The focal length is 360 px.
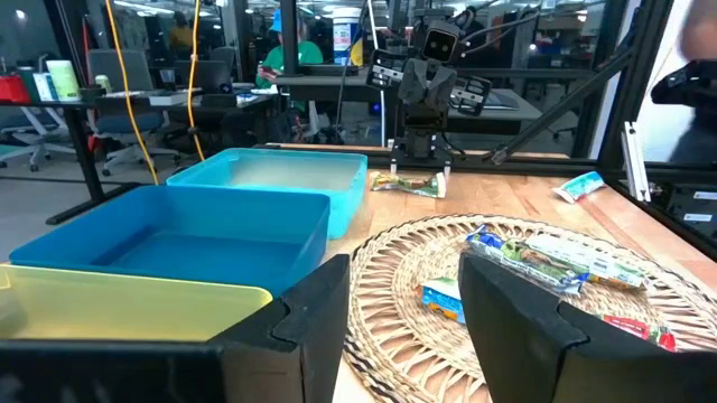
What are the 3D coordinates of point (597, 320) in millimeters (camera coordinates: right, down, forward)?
(42, 20, 64)

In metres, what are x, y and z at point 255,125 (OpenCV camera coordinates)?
(-0.675, -0.508, 2.311)

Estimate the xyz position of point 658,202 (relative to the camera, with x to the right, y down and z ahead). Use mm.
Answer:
(579, -7, 700)

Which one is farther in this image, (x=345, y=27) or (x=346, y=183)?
(x=345, y=27)

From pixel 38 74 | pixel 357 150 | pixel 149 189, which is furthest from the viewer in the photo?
pixel 38 74

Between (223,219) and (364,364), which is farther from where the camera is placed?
(223,219)

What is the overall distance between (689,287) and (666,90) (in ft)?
1.467

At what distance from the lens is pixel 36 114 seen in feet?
12.057

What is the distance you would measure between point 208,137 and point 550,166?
6.996 ft

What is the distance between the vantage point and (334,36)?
139.1cm

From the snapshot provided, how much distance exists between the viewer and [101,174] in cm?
348.9

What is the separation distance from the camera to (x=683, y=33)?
1.989 ft

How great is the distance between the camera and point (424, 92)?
0.507 metres

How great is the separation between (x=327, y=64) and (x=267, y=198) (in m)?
0.872

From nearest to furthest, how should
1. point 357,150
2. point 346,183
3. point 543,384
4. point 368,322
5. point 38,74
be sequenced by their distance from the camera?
1. point 543,384
2. point 368,322
3. point 346,183
4. point 357,150
5. point 38,74

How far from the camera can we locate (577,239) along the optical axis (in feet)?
1.561

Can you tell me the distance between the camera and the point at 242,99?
218.9 centimetres

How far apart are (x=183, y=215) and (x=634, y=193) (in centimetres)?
73.1

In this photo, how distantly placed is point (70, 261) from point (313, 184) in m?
0.370

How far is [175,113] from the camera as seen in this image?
7.247 feet

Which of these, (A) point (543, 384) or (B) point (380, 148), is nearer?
(A) point (543, 384)

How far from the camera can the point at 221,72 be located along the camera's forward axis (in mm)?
2325

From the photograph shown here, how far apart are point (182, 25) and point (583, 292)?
4.801m
